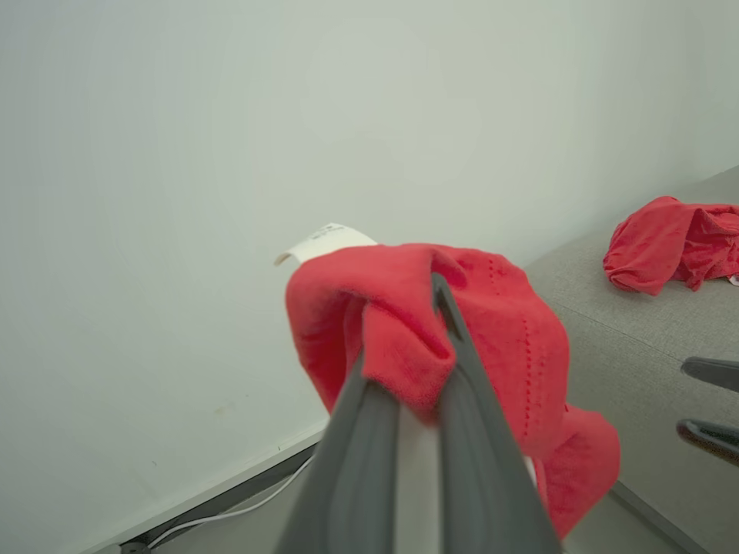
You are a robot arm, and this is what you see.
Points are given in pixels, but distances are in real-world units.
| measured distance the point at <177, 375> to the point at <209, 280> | 15 centimeters. |
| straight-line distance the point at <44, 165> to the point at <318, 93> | 32 centimeters. |
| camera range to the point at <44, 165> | 41 centimeters. |
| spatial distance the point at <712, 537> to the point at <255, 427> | 63 centimeters. |
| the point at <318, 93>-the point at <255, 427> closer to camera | The point at <318, 93>. |
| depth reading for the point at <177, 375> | 55 centimeters. |
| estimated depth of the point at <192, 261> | 51 centimeters. |
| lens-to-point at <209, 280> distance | 53 centimeters. |
